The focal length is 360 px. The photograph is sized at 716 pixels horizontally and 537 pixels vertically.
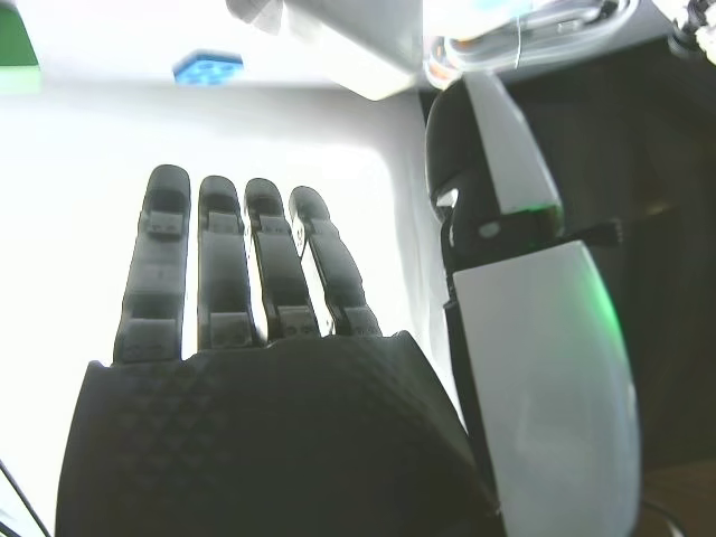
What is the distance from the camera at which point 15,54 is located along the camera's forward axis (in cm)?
18.1

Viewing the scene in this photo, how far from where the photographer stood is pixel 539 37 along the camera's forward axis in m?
0.313

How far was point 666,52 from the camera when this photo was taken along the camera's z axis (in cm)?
51.4

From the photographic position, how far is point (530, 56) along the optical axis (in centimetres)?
33.0
